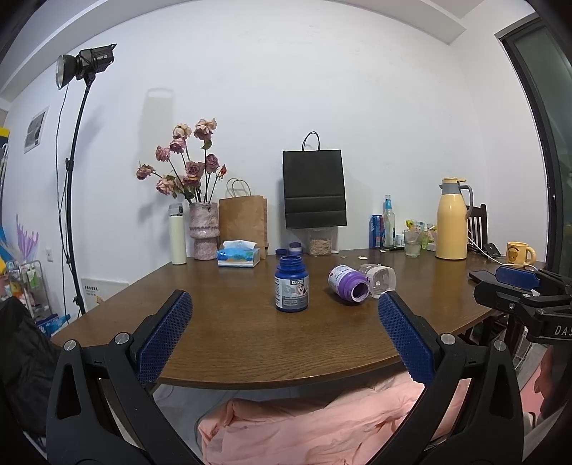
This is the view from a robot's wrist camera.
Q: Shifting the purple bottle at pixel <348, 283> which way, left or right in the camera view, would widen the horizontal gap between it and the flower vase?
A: Right
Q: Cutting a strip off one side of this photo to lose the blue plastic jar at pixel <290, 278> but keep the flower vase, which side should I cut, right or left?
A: Right
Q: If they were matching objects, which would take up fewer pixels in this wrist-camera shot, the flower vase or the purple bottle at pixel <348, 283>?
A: The flower vase
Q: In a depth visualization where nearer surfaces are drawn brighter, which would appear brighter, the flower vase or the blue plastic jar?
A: The blue plastic jar
